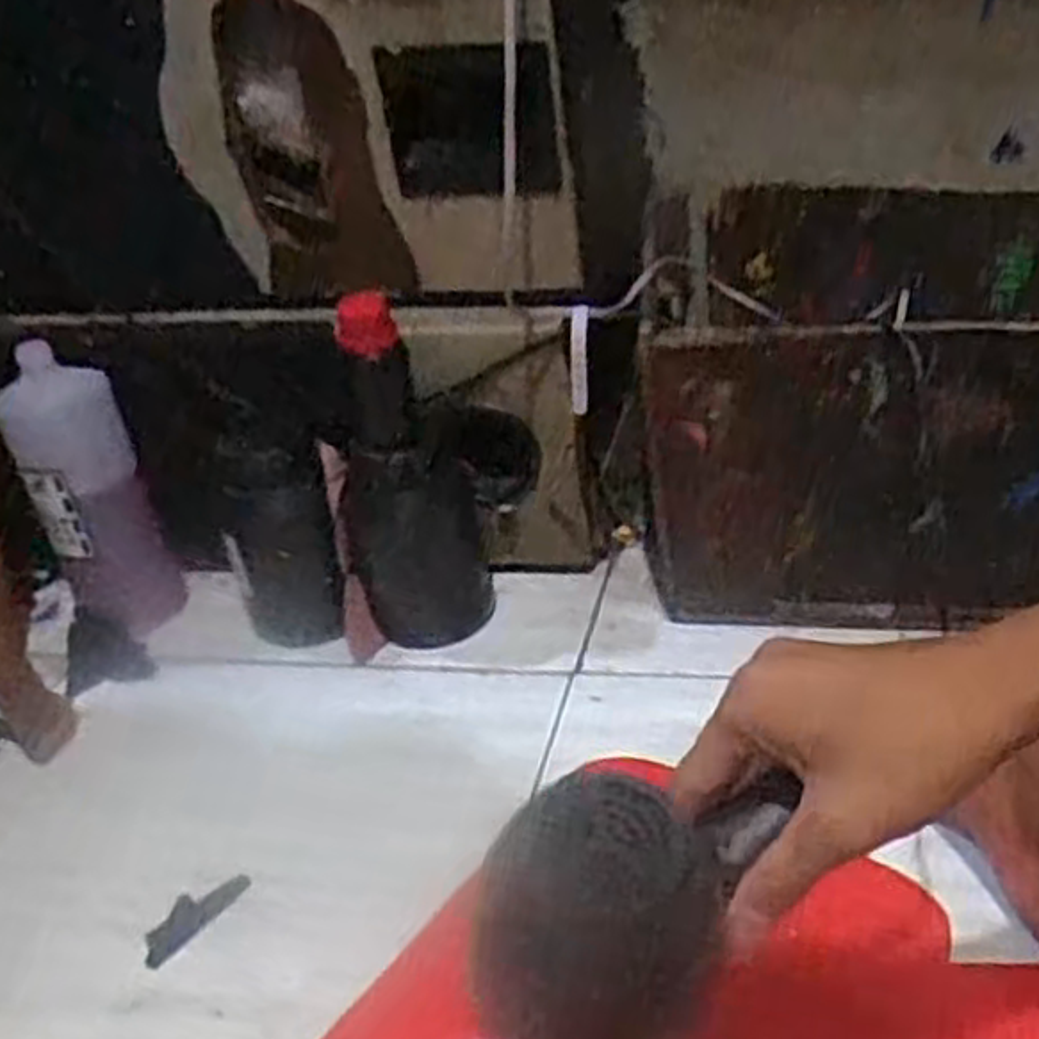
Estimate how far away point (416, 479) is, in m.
0.890
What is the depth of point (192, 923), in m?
0.745
